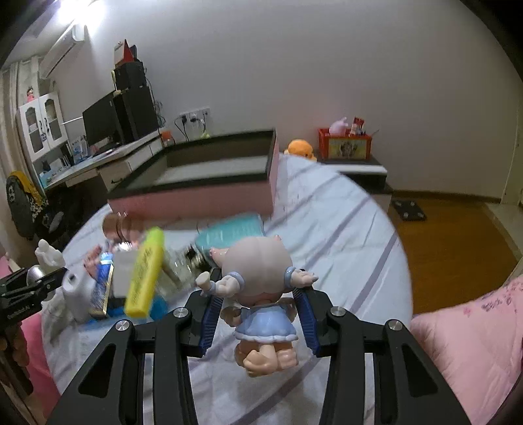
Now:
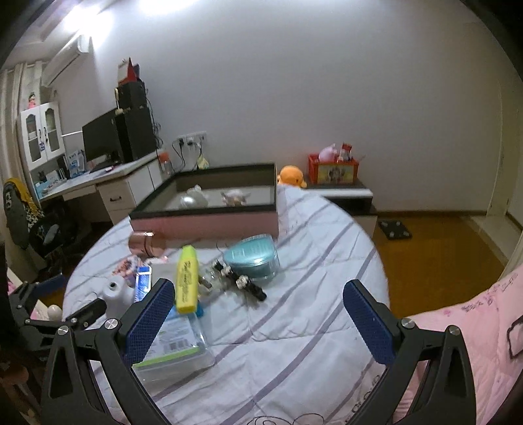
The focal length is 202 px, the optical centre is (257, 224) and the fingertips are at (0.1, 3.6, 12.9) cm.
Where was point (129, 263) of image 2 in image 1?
[100, 250]
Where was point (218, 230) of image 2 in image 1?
[201, 207]
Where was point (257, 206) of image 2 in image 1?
[244, 176]
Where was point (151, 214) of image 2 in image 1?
[128, 193]
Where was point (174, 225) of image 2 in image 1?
[152, 203]
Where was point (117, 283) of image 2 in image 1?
[76, 275]
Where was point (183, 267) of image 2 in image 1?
[142, 256]
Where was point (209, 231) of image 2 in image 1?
[191, 209]
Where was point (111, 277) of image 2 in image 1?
[76, 268]
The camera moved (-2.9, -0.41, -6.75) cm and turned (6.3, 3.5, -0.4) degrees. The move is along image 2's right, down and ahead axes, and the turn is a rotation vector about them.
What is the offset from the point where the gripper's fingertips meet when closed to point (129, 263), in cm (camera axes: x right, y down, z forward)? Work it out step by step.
Same point in image 1: (100, 250)
Lens distortion: too large to triangulate
Depth by eye ~ 25.8 cm
Right of the camera ~ -19.4 cm
Down from the camera ~ 6.0 cm
Offset = (right, down, depth) - fingertips = (-19.4, 6.0, 25.8) - (0.1, 3.6, 12.9) = (-19.5, 2.4, 12.9) cm
If I closed now, would that point be between the fingertips? no
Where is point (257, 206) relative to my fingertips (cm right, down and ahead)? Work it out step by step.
Same point in image 1: (244, 176)
Lens distortion: small
Corrected for the turn = (244, 176) rotated by (-6.3, -3.5, 0.4) degrees = (232, 199)
Parallax in x = 232 - 257 = -25 px
Pixels from centre = 232 - 257 = -25 px
Depth = (focal length * move right - pixels from centre * move ahead) / parallax = (202 * (-2.9) - (-25) * (-6.75)) / (-25) = (-585.8 - 168.75) / (-25) = -754.55 / (-25) = 30.2 cm
Right of the camera = (x - centre x) * depth / focal length = (257 - 257) * 30.2 / 202 = 0.0 cm
Down from the camera = (y - centre y) * depth / focal length = (206 - 224) * 30.2 / 202 = -2.7 cm
Offset = (right, down, depth) - fingertips = (0.0, -2.7, 30.2) - (0.1, 3.6, 12.9) = (-0.1, -6.3, 17.3) cm
If I closed now, would that point be between the fingertips? no
